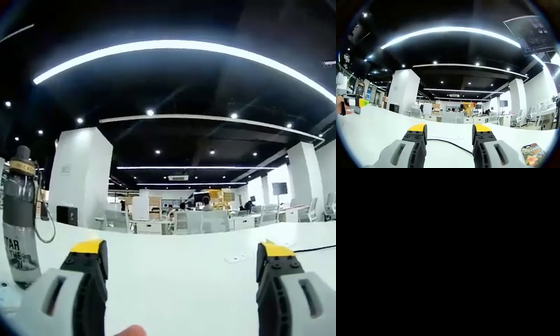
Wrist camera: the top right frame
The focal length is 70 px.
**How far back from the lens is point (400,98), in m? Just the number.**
2.460

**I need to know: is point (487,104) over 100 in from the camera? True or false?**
true

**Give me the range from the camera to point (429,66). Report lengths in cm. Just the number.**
349.2

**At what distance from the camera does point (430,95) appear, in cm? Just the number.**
542.1

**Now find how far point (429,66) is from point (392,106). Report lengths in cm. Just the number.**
250.5

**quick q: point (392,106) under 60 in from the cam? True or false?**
false

